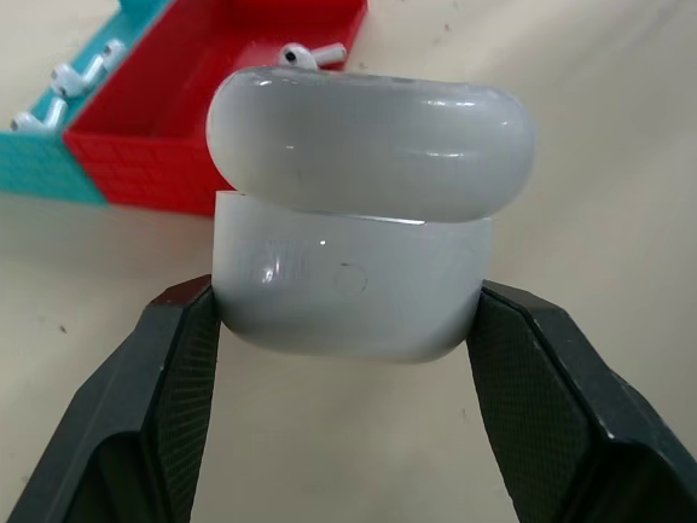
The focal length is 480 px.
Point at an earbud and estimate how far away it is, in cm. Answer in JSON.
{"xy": [295, 54], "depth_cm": 23.2}
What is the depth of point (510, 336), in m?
0.077
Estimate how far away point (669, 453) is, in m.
0.056
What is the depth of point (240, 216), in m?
0.085
